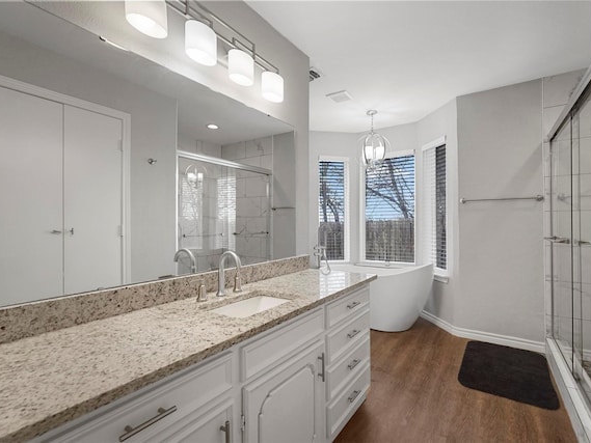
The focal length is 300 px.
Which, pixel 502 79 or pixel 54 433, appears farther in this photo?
pixel 502 79

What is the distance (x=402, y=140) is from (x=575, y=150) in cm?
213

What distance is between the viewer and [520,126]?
279cm

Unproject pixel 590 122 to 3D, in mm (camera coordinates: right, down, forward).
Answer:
(1857, -620, 1788)

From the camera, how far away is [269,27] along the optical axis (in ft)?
6.69

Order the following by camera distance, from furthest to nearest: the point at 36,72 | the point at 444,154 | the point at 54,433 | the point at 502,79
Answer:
the point at 444,154 → the point at 502,79 → the point at 36,72 → the point at 54,433

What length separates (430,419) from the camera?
183cm

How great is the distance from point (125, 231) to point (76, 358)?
0.56m

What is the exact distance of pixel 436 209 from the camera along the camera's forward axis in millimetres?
3607

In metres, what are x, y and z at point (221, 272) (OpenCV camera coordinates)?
(-0.37, 0.26, 1.53)

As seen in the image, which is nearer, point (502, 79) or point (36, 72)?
point (36, 72)

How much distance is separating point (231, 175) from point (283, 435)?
1.36m

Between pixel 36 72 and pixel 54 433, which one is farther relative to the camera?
pixel 36 72

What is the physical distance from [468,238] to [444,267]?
551 mm

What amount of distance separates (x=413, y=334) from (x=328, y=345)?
2.08 metres

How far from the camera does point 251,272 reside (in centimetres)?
189

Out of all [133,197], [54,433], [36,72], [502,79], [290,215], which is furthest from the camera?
[502,79]

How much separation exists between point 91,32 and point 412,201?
3.69 meters

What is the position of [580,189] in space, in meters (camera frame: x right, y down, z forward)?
(1.96, -0.22, 1.96)

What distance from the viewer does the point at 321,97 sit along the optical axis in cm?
318

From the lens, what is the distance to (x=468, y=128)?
304cm

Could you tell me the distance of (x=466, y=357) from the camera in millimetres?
2619

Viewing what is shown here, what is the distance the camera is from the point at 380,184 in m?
4.22
